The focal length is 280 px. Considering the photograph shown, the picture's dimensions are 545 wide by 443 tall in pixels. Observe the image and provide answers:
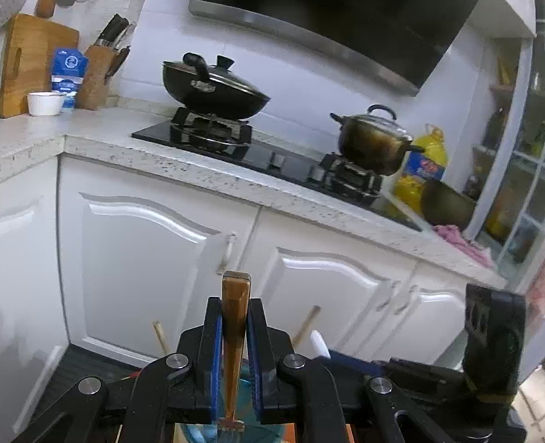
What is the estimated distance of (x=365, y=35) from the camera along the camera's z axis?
2.596 feet

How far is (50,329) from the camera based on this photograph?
0.558 meters

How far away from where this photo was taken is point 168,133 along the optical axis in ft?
2.026

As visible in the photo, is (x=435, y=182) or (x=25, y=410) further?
(x=435, y=182)

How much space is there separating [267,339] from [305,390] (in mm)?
27

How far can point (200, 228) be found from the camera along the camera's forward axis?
572 millimetres

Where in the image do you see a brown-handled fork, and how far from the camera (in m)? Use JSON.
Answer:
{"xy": [234, 331], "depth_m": 0.103}

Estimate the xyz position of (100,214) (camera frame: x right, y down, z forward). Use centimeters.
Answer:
(-36.8, -2.1, 53.3)

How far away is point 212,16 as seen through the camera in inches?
31.65

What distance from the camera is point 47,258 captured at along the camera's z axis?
0.507 m

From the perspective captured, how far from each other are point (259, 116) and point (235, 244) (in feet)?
2.027

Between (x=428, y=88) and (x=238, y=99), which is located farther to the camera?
(x=428, y=88)

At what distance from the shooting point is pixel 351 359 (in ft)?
0.648

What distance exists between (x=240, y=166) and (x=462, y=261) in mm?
642

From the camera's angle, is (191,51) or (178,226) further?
(191,51)

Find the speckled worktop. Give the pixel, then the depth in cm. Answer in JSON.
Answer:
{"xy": [6, 142], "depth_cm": 30.7}

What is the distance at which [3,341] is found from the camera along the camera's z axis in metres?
0.330

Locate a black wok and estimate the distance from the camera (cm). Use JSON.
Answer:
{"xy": [212, 87], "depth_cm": 59.8}

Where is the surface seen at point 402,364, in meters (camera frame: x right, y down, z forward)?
(0.118, 0.119, 0.205)

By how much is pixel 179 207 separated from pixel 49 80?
57.4 centimetres
